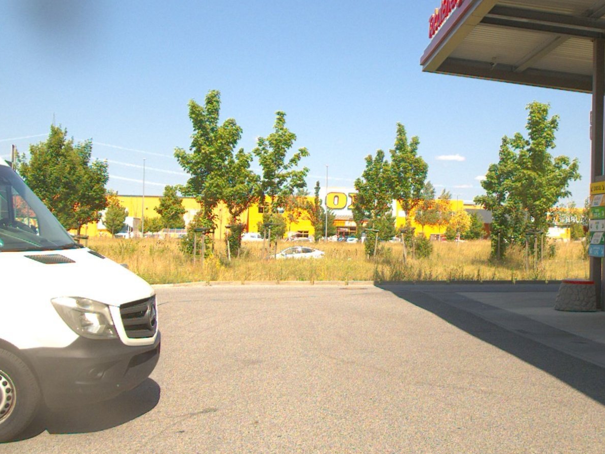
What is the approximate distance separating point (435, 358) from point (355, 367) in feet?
4.08

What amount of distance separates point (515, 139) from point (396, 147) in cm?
475

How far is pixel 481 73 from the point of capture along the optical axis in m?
22.2

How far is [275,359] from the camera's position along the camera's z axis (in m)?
10.0

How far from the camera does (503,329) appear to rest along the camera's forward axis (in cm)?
1337

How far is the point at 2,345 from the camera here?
6414 mm

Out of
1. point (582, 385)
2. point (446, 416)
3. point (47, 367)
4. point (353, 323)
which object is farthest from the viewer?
point (353, 323)

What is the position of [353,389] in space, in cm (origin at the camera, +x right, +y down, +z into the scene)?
(52, 156, 823)

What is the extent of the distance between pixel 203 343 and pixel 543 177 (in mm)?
22443

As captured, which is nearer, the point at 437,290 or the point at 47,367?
the point at 47,367

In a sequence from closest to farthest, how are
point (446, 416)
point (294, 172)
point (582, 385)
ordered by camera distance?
point (446, 416), point (582, 385), point (294, 172)

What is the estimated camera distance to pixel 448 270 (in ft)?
97.5

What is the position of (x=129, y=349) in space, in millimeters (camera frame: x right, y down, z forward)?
(-1375, 929, 6625)

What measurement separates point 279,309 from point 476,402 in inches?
385

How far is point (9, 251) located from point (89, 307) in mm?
713

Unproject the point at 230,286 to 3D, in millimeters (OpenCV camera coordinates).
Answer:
(-2266, 1782, 25926)

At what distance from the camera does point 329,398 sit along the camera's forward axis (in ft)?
26.0

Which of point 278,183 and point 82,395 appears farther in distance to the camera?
point 278,183

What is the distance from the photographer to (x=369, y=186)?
38.7m

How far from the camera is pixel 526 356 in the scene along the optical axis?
33.5 feet

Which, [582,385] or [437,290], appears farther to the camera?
[437,290]

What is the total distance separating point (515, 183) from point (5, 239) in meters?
27.2

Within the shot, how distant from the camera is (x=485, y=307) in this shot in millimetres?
17694
